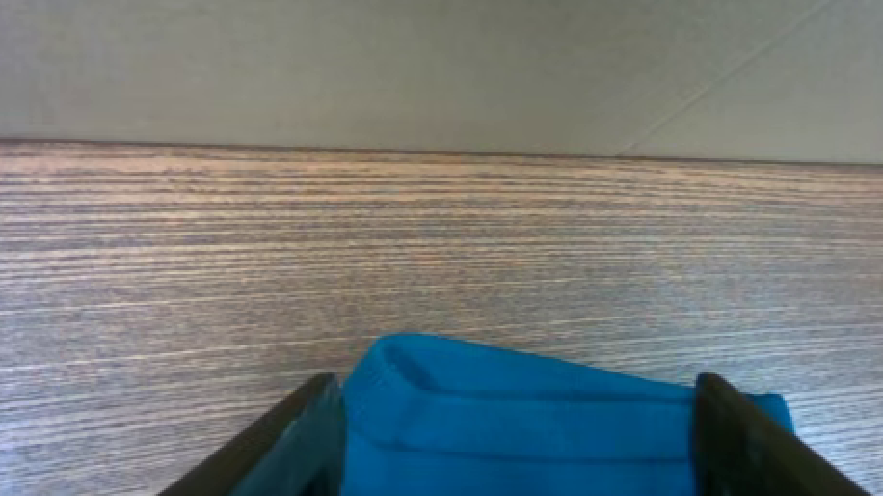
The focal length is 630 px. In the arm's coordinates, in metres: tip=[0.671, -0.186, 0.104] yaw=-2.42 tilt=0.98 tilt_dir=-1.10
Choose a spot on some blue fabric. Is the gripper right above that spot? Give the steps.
Blue fabric: at (504, 439)
Where the gripper would land: (395, 450)
Offset right in the picture ≈ 0.032 m
Offset up in the picture ≈ 0.005 m
Picture right, in the arm's axes = (cos(yaw), sin(yaw)) = (cos(-2.42), sin(-2.42)) = (-0.751, -0.661)
Picture up, in the arm's axes = (-sin(yaw), cos(yaw)) = (0.661, -0.751)
Move = offset right × picture right + offset up × picture up = 0.032 × (-0.751, -0.661) + 0.005 × (0.661, -0.751) = (-0.021, -0.025) m
New position = tip + move = (0.671, -0.186) + (-0.021, -0.025) = (0.650, -0.211) m
Length of the move = √((-0.021)² + (-0.025)²) = 0.033 m
Lined up (within 0.02 m)? 0.033 ≥ 0.02, so no
